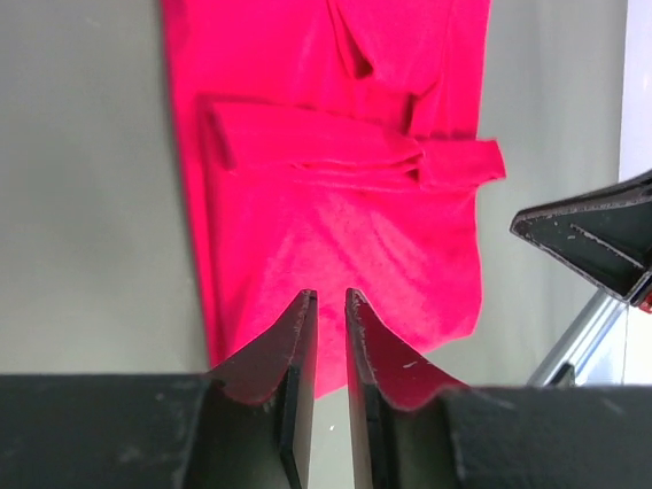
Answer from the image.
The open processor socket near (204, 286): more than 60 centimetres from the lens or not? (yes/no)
I can't see the open processor socket here.
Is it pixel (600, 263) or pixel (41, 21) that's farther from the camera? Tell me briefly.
Farther: pixel (600, 263)
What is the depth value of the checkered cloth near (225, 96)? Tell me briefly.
I don't see a checkered cloth.
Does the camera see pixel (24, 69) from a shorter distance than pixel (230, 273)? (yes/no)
yes
